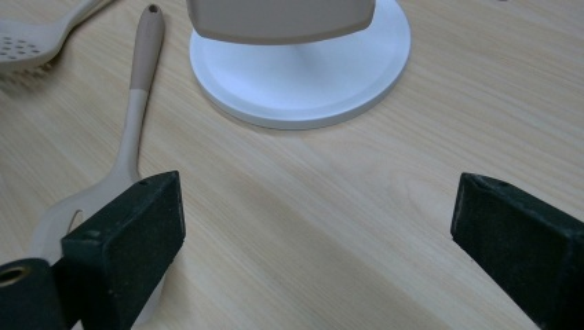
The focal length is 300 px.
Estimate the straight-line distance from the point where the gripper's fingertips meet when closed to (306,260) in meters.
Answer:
0.105

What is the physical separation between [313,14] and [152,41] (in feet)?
0.639

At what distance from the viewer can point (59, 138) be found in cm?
26.0

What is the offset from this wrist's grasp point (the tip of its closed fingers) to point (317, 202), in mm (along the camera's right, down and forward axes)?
(10, 21, 105)

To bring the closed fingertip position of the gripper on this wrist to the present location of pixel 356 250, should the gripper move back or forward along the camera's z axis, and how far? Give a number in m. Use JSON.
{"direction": "forward", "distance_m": 0.088}

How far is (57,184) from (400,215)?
0.874 ft

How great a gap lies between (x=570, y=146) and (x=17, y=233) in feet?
1.384

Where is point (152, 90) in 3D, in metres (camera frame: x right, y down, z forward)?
(-0.130, -0.070, 0.278)

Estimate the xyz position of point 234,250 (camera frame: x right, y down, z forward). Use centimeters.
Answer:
(-3.9, 5.9, 20.5)

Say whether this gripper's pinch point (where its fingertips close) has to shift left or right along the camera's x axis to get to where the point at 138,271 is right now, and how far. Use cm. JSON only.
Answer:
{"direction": "left", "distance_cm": 4.4}

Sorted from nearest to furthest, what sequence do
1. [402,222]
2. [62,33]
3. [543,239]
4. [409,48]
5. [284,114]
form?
[543,239]
[402,222]
[284,114]
[409,48]
[62,33]

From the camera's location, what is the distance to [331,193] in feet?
0.723

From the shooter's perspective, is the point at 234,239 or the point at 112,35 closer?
the point at 234,239

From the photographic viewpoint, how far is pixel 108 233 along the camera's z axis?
0.061m

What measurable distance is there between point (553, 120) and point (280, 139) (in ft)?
0.717

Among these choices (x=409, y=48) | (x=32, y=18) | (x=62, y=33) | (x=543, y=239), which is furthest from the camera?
(x=32, y=18)

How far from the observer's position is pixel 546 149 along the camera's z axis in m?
0.226

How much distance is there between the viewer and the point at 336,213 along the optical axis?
213mm

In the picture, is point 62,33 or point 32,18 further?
point 32,18

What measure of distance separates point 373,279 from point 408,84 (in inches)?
6.62

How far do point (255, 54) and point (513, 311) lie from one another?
0.891 ft

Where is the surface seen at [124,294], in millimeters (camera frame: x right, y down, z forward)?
(-36, 28, 64)

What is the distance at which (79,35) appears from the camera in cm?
32.2

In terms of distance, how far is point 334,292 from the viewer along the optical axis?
7.46 inches

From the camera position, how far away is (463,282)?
0.616 ft

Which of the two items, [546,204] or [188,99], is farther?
[188,99]

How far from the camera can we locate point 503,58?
0.885 feet
